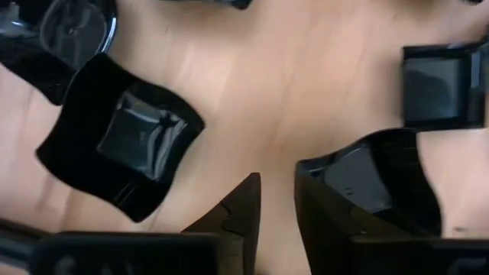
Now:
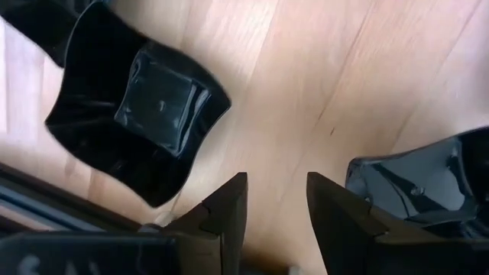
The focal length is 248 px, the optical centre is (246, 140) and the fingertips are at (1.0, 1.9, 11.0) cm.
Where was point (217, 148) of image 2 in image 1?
[191, 170]
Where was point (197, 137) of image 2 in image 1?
[174, 161]
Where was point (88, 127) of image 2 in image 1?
[76, 153]
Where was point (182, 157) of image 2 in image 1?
[161, 179]
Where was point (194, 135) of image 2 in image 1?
[171, 159]
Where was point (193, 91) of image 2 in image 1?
[173, 120]
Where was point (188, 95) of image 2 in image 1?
[166, 125]
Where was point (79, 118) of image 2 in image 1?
[69, 145]
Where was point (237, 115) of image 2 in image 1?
[206, 141]
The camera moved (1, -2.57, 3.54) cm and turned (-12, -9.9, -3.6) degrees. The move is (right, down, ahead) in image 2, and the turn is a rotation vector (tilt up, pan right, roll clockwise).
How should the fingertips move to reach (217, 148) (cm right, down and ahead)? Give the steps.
Match in image 1: (191, 170)
Lens distortion: small
Without the rotation = (191, 170) rotated by (12, 9.9, 3.6) degrees = (235, 116)
Disparity in y = 116 - 148 = -32 px
Pixels from centre = 116 - 140 = -24 px
Depth = (focal length * move down - pixels from centre * move ahead) / disparity = (248 * (-2.57) - (-24) * 3.54) / (-32) = (-637.36 - (-84.96)) / (-32) = -552.4 / (-32) = 17.3 cm
Right of the camera = (x - centre x) * depth / focal length = (217 - 246) * 17.3 / 248 = -2.0 cm
Down from the camera = (y - centre y) * depth / focal length = (148 - 140) * 17.3 / 248 = 0.6 cm
Offset = (right, down, depth) - fingertips = (-2.0, 0.6, 17.3) - (1.0, 1.9, 11.0) = (-3.0, -1.3, 6.3) cm
Between the fingers? no
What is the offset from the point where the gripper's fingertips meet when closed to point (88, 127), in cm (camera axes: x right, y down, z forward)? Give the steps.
Match in image 1: (76, 153)
Lens distortion: small
Without the rotation = (76, 153) rotated by (12, 9.9, 3.6) degrees = (132, 93)
Disparity in x = 132 - 88 = 44 px
Pixels from centre = 132 - 246 = -114 px
Depth = (focal length * move right - pixels from centre * move ahead) / disparity = (248 * 1 - (-114) * 3.54) / 44 = (248 - (-403.56)) / 44 = 651.56 / 44 = 14.8 cm
Right of the camera ~ -9.6 cm
Down from the camera ~ -0.8 cm
Offset = (right, down, depth) - fingertips = (-9.6, -0.8, 14.8) - (1.0, 1.9, 11.0) = (-10.6, -2.7, 3.8) cm
Between the fingers? no
